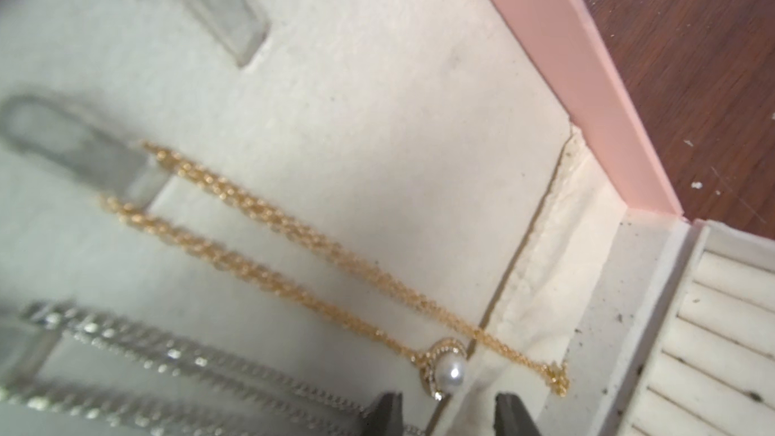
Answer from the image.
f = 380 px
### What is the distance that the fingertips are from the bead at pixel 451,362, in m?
about 0.008 m

